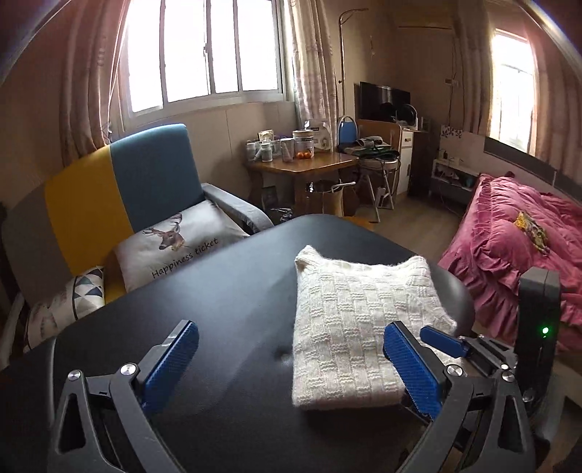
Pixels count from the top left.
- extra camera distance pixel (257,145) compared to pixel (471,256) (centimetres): 62.6
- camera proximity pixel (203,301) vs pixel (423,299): pixel (423,299)
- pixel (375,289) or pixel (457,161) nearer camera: pixel (375,289)
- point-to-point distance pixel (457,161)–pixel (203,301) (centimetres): 265.6
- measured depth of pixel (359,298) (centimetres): 28.1
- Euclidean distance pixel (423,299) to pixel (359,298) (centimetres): 9.8
